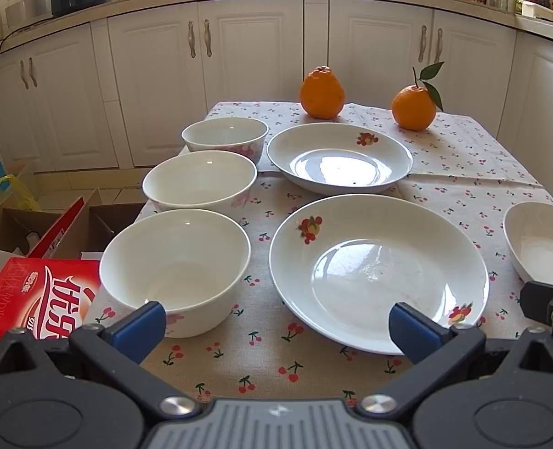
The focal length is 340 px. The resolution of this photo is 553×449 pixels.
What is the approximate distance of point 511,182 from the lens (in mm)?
426

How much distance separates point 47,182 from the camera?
1.489 meters

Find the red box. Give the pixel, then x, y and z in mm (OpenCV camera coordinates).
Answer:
(7, 311), at (-437, 140, 416)

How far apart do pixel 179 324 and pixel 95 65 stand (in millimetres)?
1364

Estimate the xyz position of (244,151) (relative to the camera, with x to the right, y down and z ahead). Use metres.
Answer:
(-0.037, -0.084, 0.391)

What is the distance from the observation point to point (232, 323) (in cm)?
25.2

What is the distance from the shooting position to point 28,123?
1305 millimetres

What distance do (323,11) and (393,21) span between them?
25.3 cm

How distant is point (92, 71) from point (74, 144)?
0.388 m

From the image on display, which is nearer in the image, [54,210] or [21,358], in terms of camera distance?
[21,358]

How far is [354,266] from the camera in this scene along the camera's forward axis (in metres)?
0.294

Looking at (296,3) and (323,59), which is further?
(323,59)

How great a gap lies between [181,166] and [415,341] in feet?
1.024

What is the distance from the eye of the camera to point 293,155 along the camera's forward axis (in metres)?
0.453

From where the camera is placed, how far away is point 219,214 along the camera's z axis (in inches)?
10.81

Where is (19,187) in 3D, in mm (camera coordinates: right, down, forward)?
(-967, -139, 1022)

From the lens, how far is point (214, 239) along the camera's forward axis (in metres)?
0.274
